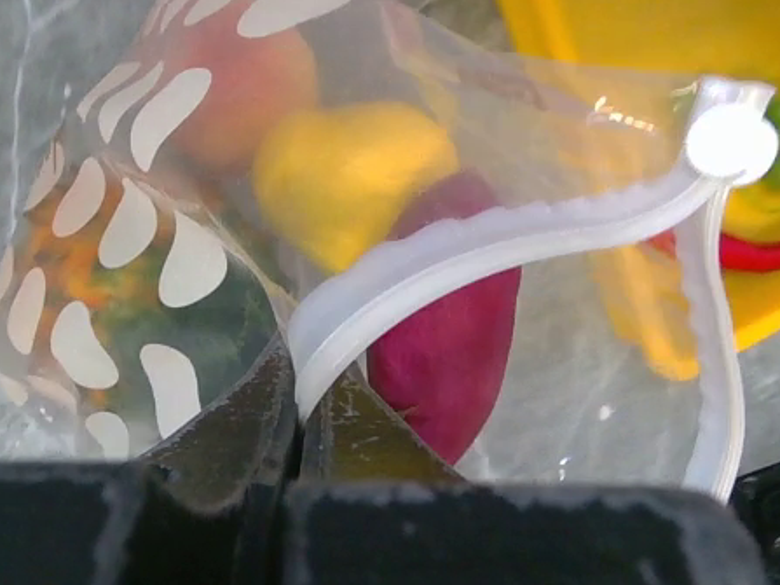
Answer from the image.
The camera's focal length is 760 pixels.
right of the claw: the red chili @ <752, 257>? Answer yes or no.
Yes.

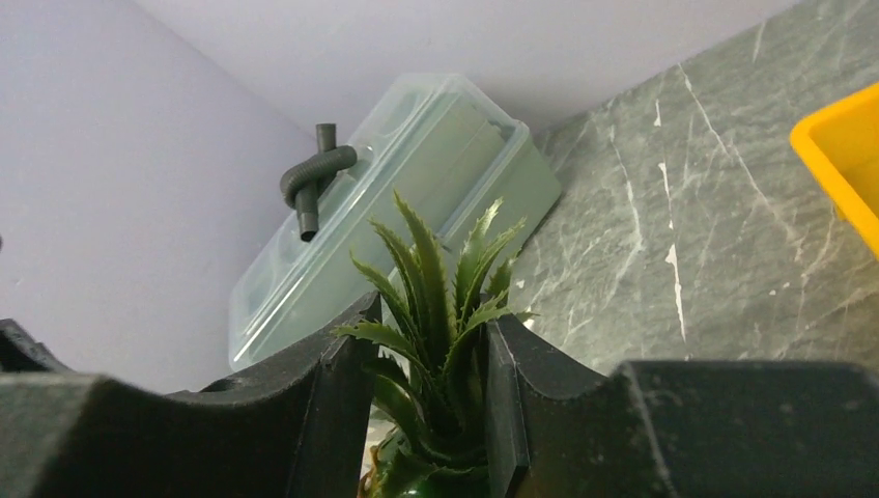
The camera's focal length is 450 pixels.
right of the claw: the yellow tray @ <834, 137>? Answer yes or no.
Yes.

